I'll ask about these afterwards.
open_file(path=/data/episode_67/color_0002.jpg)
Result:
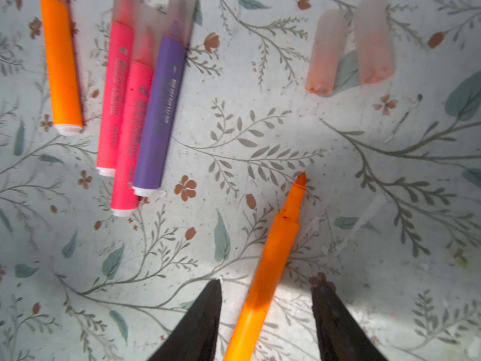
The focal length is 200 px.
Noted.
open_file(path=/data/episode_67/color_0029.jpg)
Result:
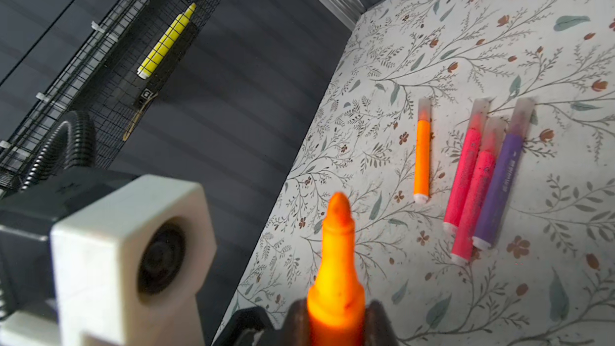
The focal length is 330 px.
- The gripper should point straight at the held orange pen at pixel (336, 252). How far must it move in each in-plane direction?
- 1 millimetre to the right; 33 millimetres up
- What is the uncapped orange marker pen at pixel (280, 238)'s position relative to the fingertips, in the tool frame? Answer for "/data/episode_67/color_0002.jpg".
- 8 millimetres to the right; 9 millimetres up; 23 millimetres forward
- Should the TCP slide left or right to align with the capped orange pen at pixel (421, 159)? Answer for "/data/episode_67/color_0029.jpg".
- right
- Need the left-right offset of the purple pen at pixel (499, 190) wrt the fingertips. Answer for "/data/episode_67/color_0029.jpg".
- 139 millimetres to the right
